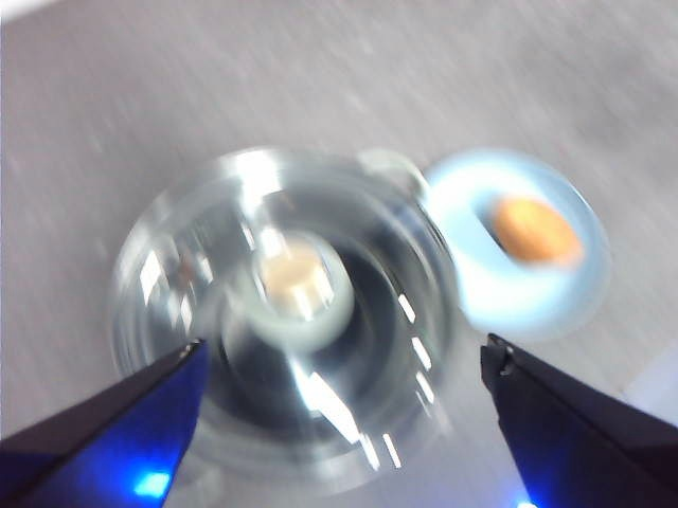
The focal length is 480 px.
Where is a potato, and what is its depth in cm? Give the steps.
Pixel: (538, 229)
Edge pixels: (499, 199), (564, 265)
Size in the image = sqrt((564 - 499)^2 + (265 - 199)^2) = 93 px
Actual size ≈ 8.9 cm
Distance from the camera = focal length * actual size / size in the image = 480 * 8.9 / 93 = 45.9 cm
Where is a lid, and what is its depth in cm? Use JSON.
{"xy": [285, 316], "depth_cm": 29.6}
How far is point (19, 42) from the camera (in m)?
0.573
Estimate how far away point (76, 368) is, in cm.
44.9
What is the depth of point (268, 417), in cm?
9.5
